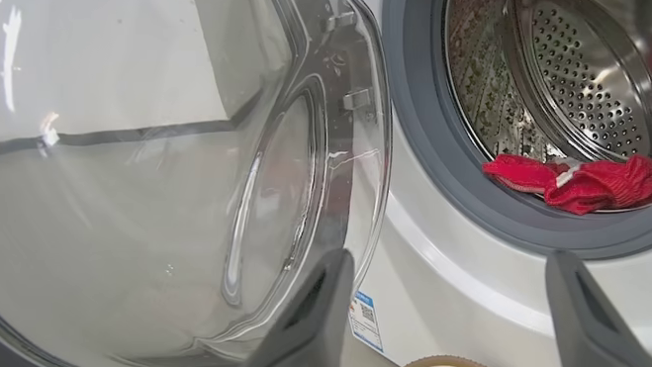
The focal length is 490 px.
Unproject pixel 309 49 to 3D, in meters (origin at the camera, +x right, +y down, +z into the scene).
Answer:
(-0.009, -0.078, 0.289)

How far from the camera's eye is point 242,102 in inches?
10.34

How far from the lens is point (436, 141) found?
1.603 feet

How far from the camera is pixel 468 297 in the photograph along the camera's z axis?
1.619 feet

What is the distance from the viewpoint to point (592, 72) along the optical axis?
625mm

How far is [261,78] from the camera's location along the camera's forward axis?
0.27m

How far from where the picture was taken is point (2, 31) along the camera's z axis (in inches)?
8.34

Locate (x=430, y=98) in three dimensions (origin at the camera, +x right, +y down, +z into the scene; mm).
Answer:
(109, -89, 494)

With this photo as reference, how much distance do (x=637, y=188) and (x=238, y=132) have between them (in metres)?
0.35

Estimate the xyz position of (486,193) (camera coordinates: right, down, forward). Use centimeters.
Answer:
(16.1, 1.1, 47.0)

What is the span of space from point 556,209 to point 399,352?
1.054 feet

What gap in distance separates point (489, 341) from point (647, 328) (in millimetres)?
178

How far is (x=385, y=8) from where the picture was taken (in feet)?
1.48

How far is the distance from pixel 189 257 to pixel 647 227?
31.5 centimetres

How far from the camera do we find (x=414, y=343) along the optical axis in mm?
619

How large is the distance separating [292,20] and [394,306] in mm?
428

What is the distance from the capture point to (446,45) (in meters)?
0.50

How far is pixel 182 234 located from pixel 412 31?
30.6cm
